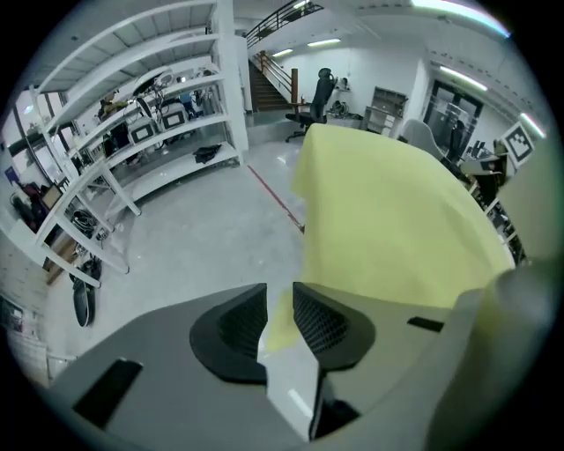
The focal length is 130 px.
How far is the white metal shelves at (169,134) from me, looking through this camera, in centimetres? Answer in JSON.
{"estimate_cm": 92.7}
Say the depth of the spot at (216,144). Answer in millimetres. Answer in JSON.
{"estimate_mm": 1713}
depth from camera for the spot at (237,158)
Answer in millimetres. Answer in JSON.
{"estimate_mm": 1587}
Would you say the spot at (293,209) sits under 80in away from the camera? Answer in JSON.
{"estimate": true}
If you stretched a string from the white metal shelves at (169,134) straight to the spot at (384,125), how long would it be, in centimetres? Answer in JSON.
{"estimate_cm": 411.0}
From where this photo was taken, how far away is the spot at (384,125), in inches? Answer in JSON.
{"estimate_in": 89.4}
